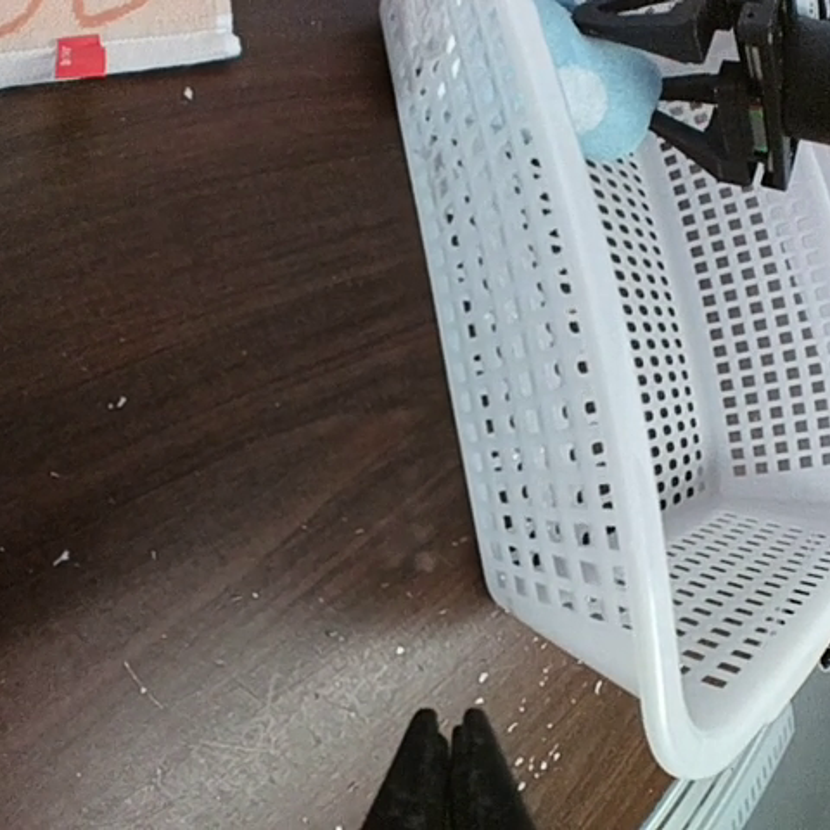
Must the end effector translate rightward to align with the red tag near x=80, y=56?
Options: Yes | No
No
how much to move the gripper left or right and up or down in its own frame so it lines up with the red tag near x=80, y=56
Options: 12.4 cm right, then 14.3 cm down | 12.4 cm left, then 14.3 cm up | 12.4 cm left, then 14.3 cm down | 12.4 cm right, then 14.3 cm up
12.4 cm left, then 14.3 cm up
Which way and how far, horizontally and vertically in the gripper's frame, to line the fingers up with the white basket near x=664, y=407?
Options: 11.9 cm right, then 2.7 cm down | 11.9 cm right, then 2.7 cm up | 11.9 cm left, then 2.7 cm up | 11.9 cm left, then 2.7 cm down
11.9 cm right, then 2.7 cm down
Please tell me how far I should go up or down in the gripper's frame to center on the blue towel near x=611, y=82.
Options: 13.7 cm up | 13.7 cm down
13.7 cm up
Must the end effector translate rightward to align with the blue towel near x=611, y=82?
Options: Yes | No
Yes
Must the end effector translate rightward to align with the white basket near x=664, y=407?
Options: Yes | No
Yes
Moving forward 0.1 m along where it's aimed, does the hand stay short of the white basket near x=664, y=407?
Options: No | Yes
Yes
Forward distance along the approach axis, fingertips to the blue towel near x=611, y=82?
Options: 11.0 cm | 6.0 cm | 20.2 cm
20.2 cm
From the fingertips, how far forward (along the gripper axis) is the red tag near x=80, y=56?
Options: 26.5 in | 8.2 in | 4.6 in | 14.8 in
4.6 in
